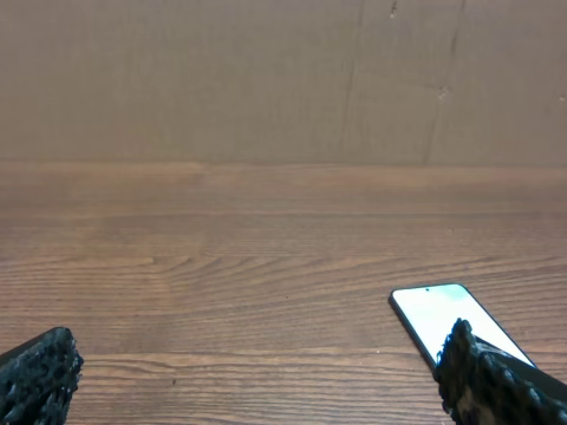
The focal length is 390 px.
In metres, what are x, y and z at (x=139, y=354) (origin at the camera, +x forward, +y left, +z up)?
(0.290, 0.111, -0.110)

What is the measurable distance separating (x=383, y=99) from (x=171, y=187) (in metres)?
0.347

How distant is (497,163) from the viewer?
2.200ft

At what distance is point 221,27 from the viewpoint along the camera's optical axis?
529 mm

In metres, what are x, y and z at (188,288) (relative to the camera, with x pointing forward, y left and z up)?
(0.357, 0.090, -0.072)

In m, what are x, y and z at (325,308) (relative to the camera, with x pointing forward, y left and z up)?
(0.347, -0.037, -0.087)

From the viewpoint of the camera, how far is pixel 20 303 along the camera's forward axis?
328mm

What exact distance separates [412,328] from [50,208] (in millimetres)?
442

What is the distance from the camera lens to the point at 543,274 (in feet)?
1.341

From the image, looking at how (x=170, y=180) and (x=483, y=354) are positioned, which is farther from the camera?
(x=170, y=180)

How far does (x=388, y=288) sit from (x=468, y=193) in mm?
274

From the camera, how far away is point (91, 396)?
258 millimetres

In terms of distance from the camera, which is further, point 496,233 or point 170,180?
point 170,180

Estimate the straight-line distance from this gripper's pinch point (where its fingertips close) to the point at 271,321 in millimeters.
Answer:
241

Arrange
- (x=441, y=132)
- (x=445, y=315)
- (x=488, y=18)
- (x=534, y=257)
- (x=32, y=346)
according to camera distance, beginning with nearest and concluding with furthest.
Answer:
(x=32, y=346) → (x=445, y=315) → (x=534, y=257) → (x=488, y=18) → (x=441, y=132)

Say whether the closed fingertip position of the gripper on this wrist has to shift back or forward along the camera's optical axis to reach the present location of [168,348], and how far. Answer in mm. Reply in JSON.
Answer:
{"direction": "forward", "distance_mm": 201}

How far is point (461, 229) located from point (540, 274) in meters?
0.097

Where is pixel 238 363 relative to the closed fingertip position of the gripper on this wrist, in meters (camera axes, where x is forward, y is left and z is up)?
(0.195, 0.029, -0.081)

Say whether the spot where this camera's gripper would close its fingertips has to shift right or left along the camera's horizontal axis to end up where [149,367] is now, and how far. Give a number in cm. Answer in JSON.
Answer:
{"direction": "left", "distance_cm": 9.5}

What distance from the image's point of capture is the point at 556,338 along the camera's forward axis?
1.092ft

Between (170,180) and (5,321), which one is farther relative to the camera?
(170,180)

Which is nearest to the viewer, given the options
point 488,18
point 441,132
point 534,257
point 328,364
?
point 328,364

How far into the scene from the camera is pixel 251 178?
0.574m

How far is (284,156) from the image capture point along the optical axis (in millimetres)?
630

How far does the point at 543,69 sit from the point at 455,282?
0.422 m

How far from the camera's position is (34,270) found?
1.204 ft

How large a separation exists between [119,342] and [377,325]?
213mm
